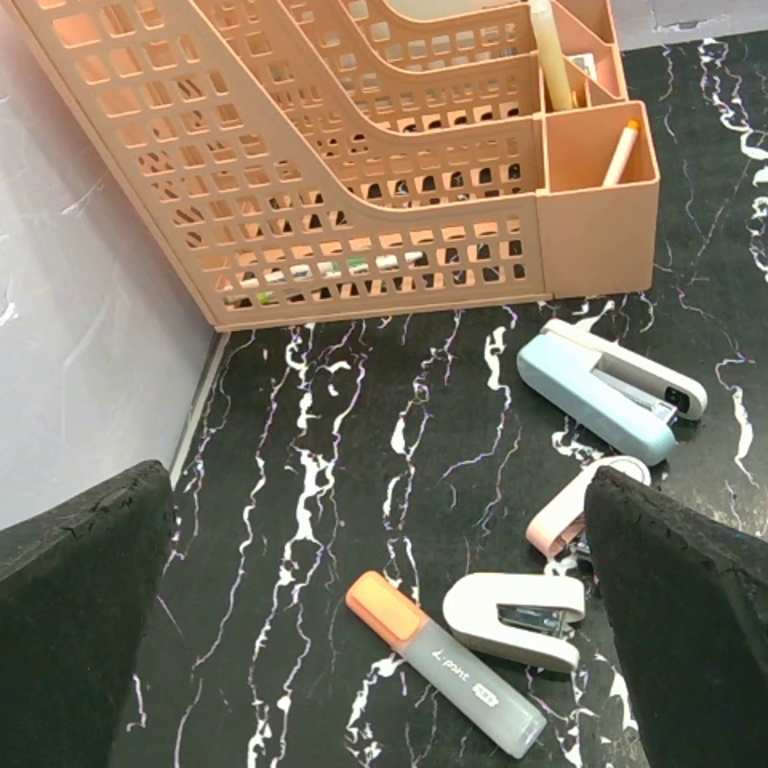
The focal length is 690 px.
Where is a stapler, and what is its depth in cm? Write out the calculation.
Pixel: (511, 612)
Opposite edges: (444, 608), (566, 624)
Span in the image = √((566 − 444)² + (624 − 608)²) = 123 px
Physical span ≈ 5.8 cm
Depth = focal length × physical span ÷ span in the image = 690 × 5.8 ÷ 123 = 32.5 cm
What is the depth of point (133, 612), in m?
0.123
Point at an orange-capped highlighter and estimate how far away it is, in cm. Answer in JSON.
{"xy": [487, 700], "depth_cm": 31.8}
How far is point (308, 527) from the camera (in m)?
0.412
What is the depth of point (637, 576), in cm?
12.1
